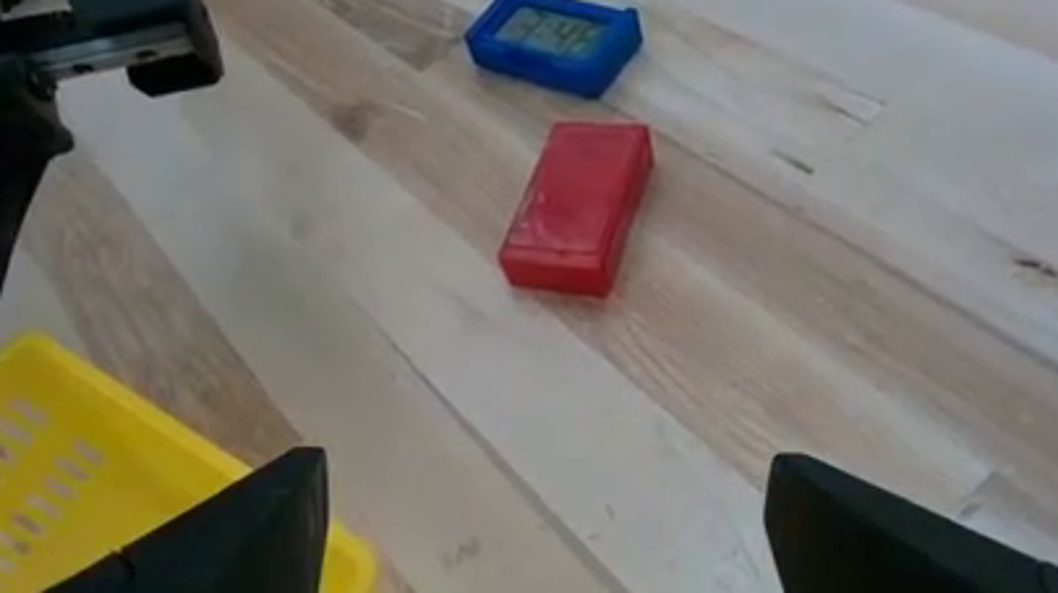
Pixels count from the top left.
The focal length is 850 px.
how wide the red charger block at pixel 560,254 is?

Around 0.036 meters, I'd say.

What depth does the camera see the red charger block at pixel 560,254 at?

Looks like 0.268 meters.

